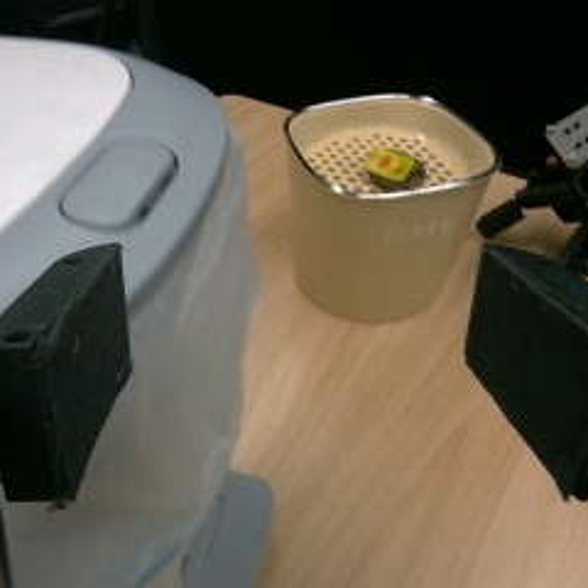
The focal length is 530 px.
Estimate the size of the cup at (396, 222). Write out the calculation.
Physical size: about 19.0 cm
Opposite edges: (388, 94), (402, 319)
Size in the image = sqrt((402 - 388)^2 + (319 - 94)^2) = 225 px
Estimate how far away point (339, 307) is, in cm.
43.3
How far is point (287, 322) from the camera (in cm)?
44.2
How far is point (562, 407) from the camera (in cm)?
8.1
